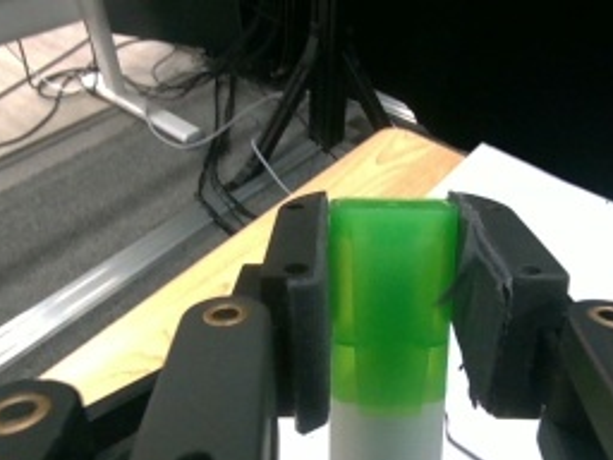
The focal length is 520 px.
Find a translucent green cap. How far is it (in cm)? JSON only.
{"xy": [391, 233], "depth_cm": 10.2}
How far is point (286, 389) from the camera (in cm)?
8.7
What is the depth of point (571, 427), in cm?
7.9
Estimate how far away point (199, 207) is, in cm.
140.4
